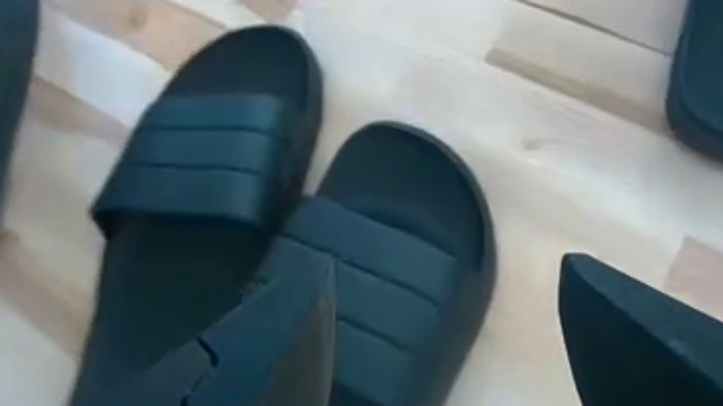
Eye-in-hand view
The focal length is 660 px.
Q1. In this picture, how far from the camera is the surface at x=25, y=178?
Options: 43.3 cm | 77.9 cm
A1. 43.3 cm

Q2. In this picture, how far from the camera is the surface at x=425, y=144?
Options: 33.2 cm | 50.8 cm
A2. 33.2 cm

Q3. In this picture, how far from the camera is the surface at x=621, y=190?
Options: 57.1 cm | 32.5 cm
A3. 32.5 cm

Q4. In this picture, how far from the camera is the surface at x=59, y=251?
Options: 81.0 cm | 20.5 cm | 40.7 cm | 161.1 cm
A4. 40.7 cm

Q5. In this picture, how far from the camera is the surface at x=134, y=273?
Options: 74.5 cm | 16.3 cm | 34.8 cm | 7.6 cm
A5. 34.8 cm

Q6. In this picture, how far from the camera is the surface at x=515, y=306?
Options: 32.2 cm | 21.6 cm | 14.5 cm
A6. 32.2 cm

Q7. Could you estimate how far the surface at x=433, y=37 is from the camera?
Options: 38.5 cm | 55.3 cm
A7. 38.5 cm

